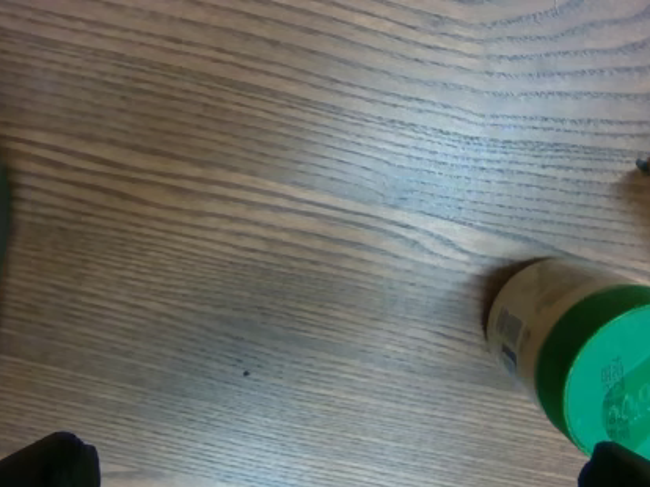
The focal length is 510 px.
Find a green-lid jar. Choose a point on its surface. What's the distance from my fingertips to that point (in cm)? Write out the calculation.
Where the fingertips would meet: pixel (329, 464), depth ≈ 9.5 cm
Green-lid jar: pixel (624, 358), depth ≈ 17.6 cm
Ahead = object depth − fingertip depth = 17.6 − 9.5 = 8.1 cm
Right of the fingertips ≈ 10.2 cm
Down from the fingertips ≈ -0.8 cm
Distance = √(ahead² + right² + down²) = √(8.1² + 10.2² + (-0.8)²) = 13.0 cm
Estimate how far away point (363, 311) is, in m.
0.26
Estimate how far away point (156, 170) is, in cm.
23.6
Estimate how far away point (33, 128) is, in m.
0.23
